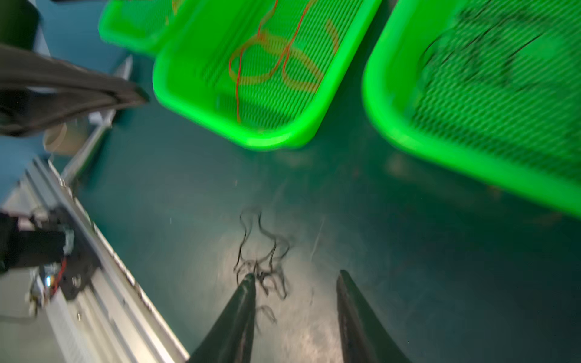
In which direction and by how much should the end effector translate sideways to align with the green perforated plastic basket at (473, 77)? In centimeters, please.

21.1 cm right

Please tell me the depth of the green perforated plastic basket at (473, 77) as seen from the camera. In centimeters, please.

23.7 cm

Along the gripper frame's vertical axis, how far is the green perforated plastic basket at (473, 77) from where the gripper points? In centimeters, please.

7.2 cm up

